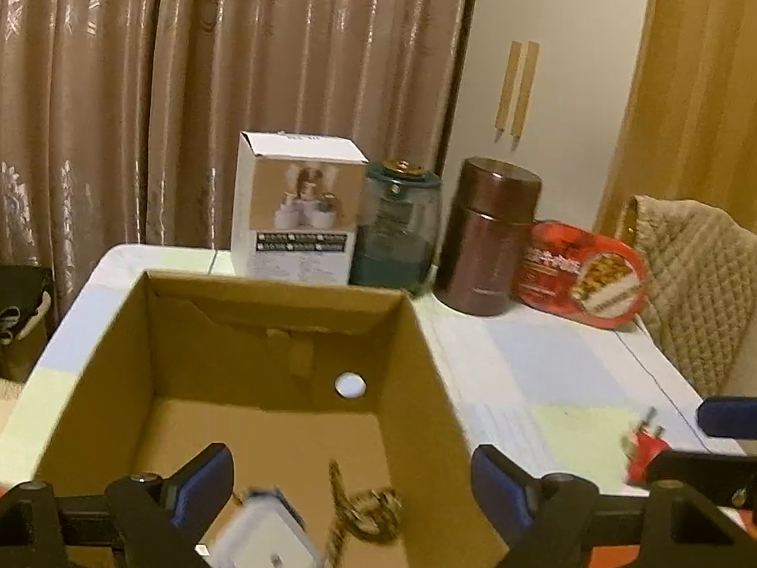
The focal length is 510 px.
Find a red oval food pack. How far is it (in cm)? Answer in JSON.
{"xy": [584, 276], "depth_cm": 68.1}
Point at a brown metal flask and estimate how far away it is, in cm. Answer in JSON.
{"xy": [490, 221], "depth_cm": 61.6}
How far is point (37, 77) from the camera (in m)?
1.171
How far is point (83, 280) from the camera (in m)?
1.537
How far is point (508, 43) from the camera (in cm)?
105.4
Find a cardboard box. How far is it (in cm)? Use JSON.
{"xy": [297, 185], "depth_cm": 54.8}
